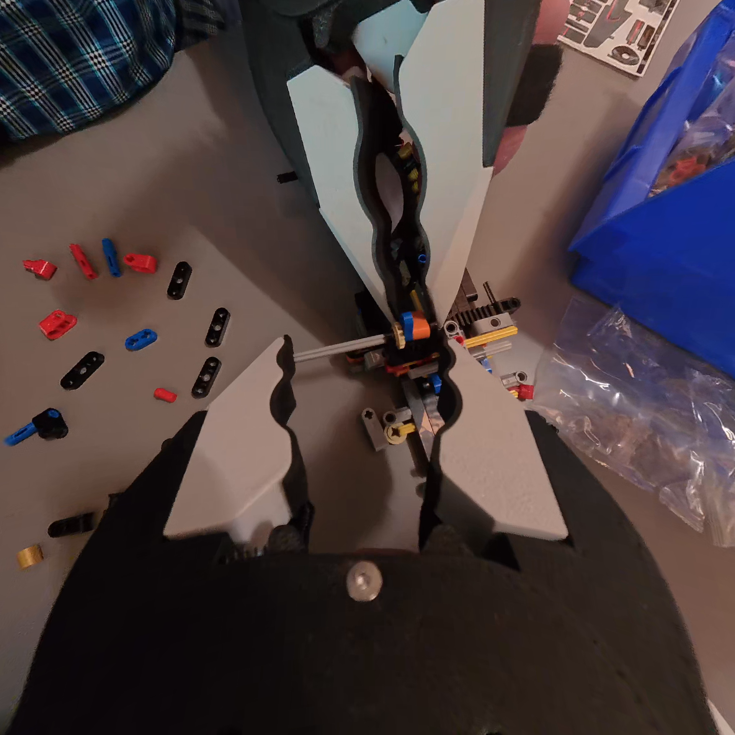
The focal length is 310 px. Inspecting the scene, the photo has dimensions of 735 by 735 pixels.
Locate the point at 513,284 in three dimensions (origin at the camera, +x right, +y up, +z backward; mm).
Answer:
(95, 54, -201)

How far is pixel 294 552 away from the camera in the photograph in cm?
5.6

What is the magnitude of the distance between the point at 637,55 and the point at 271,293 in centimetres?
36.5

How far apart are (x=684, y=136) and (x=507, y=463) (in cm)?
25.4

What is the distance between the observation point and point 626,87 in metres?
0.25

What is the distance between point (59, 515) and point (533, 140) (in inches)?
14.76

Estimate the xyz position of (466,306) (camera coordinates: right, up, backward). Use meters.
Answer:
(0.054, 0.033, -0.167)

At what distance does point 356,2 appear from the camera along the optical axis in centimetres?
9.4

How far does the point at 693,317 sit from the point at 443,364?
159mm

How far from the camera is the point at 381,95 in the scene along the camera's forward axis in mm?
116

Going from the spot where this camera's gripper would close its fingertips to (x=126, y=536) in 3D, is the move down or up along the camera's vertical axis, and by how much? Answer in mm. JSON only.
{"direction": "down", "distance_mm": 47}

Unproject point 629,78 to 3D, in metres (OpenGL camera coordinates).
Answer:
(0.215, 0.237, -0.253)

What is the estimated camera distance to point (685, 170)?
180mm

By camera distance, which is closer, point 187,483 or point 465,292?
point 187,483

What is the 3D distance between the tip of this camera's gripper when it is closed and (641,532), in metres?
0.18

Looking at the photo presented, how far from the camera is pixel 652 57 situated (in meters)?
0.26

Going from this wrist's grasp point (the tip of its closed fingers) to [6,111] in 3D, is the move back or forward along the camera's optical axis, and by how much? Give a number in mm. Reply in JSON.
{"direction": "forward", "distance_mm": 24}

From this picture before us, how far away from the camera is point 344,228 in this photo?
126 mm

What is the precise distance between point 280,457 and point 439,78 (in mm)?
117

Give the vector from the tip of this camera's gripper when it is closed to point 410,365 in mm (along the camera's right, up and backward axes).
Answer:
(21, -14, 0)

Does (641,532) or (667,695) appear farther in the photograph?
(641,532)

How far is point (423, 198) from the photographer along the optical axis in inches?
4.30

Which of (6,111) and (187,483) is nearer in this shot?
(187,483)

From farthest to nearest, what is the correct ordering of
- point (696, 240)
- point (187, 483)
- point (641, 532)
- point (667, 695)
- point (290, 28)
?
point (641, 532), point (696, 240), point (290, 28), point (187, 483), point (667, 695)

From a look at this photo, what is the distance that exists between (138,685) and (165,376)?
0.16 meters

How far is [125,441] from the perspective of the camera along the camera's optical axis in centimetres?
16.2

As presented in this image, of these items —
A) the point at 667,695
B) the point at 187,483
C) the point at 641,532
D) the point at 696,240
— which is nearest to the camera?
the point at 667,695
